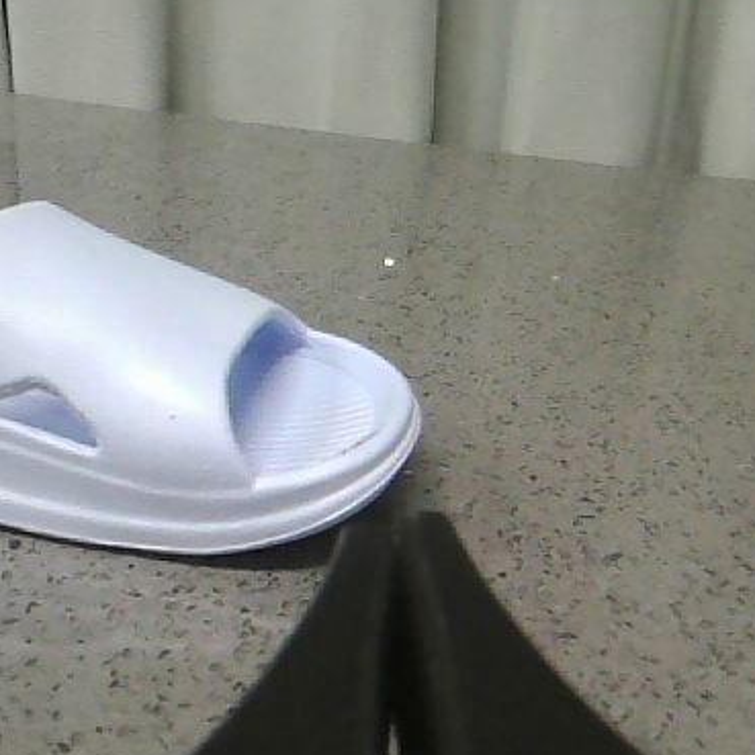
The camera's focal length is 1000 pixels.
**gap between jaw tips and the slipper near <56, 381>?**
Around 150 mm to the slipper near <56, 381>.

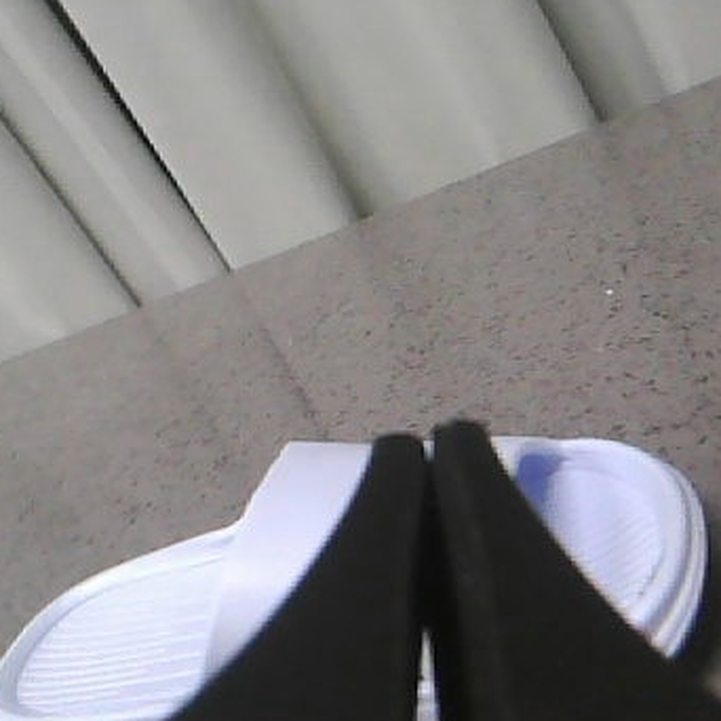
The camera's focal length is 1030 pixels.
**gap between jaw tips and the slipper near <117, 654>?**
Around 267 mm to the slipper near <117, 654>.

